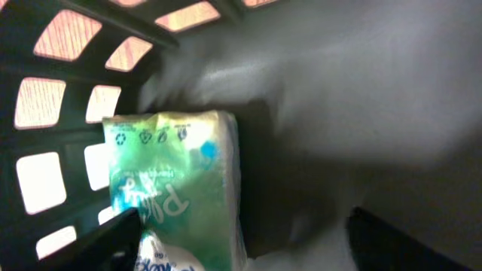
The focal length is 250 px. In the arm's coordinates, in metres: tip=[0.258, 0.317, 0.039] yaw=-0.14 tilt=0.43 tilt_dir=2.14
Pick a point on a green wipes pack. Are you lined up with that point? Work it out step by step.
Green wipes pack: pixel (173, 149)
Going straight down, the gripper lands at: (240, 222)
Offset right in the image ≈ -0.021 m
Offset up in the image ≈ 0.030 m
Image right, in the arm's axes = (cos(yaw), sin(yaw)) = (cos(-0.14), sin(-0.14)) = (0.990, -0.140)
Image up, in the arm's axes = (-sin(yaw), cos(yaw)) = (0.140, 0.990)
Move = offset right × image right + offset up × image up = -0.021 × (0.990, -0.140) + 0.030 × (0.140, 0.990) = (-0.017, 0.033) m
Target = tip + move = (0.258, 0.317) + (-0.017, 0.033) = (0.241, 0.350) m
Distance to move = √((-0.017)² + 0.033²) = 0.037 m
Lined up (within 0.02 m)? 0.037 ≥ 0.02, so no
